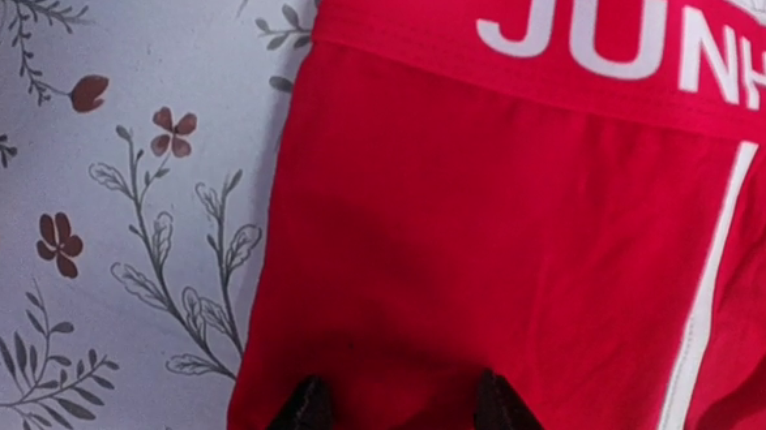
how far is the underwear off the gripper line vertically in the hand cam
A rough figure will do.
5 centimeters up
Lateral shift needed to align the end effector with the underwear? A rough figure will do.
3 centimeters right
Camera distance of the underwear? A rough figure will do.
9 centimeters
